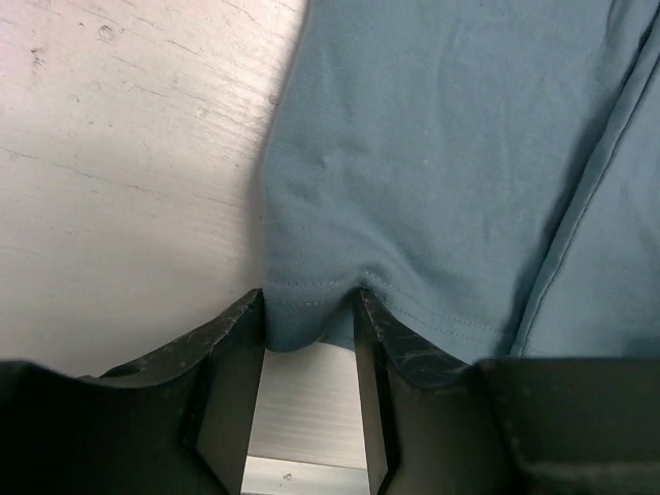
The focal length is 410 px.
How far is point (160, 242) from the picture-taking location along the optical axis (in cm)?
13.7

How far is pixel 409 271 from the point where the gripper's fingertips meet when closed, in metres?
0.043

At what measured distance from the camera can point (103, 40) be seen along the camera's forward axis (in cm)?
12.1

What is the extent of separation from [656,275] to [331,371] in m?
0.169

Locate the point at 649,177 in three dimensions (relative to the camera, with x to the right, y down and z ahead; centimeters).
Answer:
(15.1, -3.4, 18.5)

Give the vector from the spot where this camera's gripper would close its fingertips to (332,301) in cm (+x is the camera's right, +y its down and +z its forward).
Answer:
(0.9, 0.2, 0.2)

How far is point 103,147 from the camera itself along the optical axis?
4.99 inches

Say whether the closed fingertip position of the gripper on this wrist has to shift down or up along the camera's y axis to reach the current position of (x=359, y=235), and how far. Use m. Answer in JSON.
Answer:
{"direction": "up", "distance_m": 0.023}

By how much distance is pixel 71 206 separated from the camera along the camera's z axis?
127 mm

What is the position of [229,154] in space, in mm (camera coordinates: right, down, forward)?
(-32, -33, 137)

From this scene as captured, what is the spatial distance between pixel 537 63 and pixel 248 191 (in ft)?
0.416

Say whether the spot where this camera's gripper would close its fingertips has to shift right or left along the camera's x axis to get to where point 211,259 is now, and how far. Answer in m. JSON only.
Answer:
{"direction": "left", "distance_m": 0.033}

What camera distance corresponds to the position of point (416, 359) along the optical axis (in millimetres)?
82

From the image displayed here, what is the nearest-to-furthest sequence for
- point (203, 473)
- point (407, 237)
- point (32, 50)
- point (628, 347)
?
point (203, 473), point (32, 50), point (407, 237), point (628, 347)

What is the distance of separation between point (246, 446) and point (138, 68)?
119 mm

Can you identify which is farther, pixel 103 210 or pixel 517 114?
pixel 517 114

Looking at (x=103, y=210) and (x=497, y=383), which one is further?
(x=103, y=210)

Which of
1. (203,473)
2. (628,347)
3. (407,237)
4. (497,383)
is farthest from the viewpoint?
(628,347)

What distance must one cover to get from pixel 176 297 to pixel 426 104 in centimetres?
11.5

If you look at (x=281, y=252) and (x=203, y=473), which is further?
(x=281, y=252)

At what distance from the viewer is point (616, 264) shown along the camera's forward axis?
0.616ft

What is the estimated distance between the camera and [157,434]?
0.189 ft

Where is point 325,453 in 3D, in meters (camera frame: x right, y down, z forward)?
(0.001, 0.085, 0.171)

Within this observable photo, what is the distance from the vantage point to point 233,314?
11.4 centimetres

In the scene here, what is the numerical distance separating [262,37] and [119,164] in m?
0.063

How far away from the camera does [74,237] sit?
5.09 inches

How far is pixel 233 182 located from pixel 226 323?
0.054 m
